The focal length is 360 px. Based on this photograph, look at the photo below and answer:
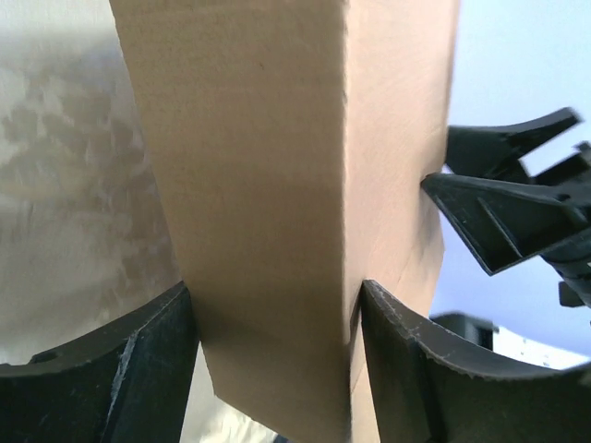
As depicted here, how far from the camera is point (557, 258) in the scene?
27.9 cm

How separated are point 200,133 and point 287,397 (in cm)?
10.1

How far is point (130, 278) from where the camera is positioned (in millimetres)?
212

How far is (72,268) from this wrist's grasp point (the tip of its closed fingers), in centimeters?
11.6

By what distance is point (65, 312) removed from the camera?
0.181m

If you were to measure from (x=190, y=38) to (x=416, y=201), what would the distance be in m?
0.171

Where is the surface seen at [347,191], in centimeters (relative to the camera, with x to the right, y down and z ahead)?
(1.2, -0.9, 9.4)

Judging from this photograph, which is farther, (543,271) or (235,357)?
(543,271)

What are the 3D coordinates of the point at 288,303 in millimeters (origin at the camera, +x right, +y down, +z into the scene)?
(-4, 25, 114)

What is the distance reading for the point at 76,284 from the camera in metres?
0.186

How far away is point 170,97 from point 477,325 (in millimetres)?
500

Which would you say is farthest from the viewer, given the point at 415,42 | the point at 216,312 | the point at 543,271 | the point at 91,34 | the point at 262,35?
the point at 543,271

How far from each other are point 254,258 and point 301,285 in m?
0.017

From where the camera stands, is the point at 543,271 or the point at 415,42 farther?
the point at 543,271

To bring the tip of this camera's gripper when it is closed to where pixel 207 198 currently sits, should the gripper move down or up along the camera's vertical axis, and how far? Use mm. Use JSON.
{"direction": "up", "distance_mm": 32}

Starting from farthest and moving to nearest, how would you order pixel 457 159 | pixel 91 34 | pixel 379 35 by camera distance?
1. pixel 457 159
2. pixel 91 34
3. pixel 379 35

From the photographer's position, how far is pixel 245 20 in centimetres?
8.2

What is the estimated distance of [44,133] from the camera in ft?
0.581

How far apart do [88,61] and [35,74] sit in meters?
0.030

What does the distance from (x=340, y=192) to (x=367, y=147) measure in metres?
0.023

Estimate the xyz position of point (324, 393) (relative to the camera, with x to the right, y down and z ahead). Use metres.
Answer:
(0.008, 0.060, 0.128)

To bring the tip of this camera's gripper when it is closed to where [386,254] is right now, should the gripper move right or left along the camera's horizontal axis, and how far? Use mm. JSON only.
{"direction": "right", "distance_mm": 46}

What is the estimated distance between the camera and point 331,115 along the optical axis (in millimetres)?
85

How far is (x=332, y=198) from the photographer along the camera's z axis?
9.4 cm

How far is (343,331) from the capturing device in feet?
0.364

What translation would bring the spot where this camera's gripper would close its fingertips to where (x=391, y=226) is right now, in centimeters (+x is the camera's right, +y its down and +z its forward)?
(4.8, -2.3, 1.3)

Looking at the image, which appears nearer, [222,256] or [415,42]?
[222,256]
